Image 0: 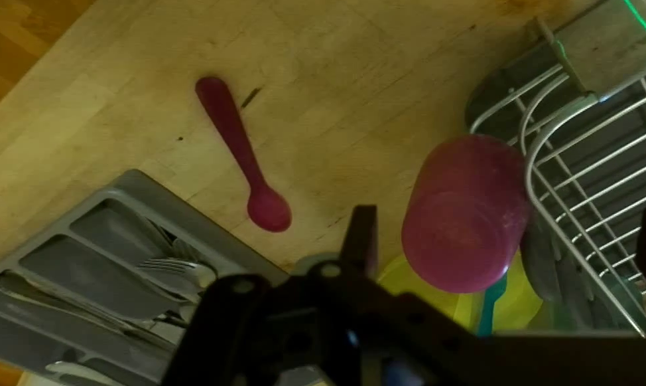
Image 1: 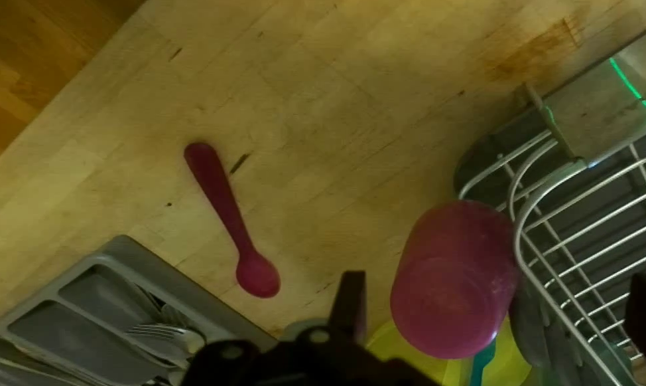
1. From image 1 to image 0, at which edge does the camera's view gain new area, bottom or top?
bottom
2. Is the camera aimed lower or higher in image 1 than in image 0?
higher
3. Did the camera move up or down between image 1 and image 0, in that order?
down
